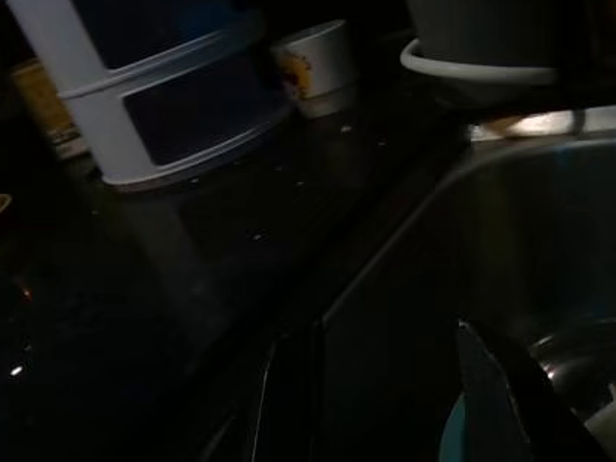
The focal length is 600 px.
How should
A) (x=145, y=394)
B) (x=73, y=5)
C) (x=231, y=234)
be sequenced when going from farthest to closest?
(x=73, y=5) > (x=231, y=234) > (x=145, y=394)

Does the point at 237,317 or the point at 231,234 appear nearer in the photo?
the point at 237,317

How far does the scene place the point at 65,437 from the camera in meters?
0.265

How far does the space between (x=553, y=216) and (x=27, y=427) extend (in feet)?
1.189

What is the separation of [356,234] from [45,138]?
25.92 inches

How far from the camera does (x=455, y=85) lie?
1.504 feet

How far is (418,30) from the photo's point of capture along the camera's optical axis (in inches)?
18.52

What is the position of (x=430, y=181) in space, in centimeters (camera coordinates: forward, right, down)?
(43.7, 8.8, -3.7)

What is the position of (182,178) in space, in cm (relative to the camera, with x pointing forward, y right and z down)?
(57.1, -11.8, -4.9)

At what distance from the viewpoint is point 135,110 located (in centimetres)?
55.7

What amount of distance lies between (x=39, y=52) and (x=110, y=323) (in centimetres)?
32.7

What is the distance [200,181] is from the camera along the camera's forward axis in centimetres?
54.8

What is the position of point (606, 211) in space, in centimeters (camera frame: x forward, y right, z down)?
(42.1, 21.4, -1.5)

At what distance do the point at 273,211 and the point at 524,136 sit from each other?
19.9 centimetres

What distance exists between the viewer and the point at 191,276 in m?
0.375

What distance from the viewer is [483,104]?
1.508 feet

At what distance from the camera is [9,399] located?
313 mm

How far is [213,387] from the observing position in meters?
0.282

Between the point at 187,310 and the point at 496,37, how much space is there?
0.953 feet

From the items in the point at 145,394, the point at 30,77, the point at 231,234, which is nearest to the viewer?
the point at 145,394

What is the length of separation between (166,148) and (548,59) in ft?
1.138

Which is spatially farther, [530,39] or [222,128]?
[222,128]

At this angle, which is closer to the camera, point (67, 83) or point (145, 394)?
point (145, 394)
